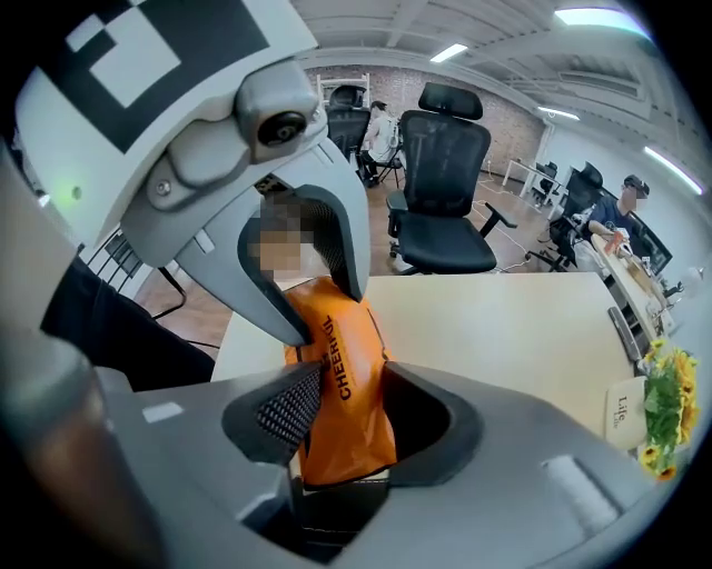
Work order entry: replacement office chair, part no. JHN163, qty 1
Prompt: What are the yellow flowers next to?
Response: They are next to a pale item with the word "Life" on it, by the edge of the table.

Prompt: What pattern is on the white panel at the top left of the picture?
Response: It has a black and white pattern of square blocks, like a printed marker.

Prompt: please estimate depth for point (422, 142)
Reply in plain English.
Response: That's 27.6 inches.

Prompt: distance from camera to the packet at pixel (340, 378)? Reply in plain English.
Response: 3.3 inches.

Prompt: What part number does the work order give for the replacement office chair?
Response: The part number is JHN163.

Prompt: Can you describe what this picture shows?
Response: A wide-angle view of an office shows grey gripper jaws around an orange item, with a pale table, black office chairs, yellow flowers and people sitting in the background.

